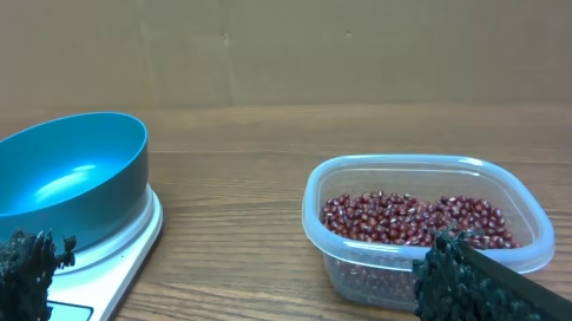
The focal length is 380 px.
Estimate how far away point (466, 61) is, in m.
0.55
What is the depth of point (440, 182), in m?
0.33
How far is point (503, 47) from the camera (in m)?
0.53
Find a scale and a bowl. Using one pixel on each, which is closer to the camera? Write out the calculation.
Scale: at (92, 285), depth ≈ 30.4 cm
Bowl: at (58, 181), depth ≈ 40.8 cm
Depths: 30.4 < 40.8
Answer: scale
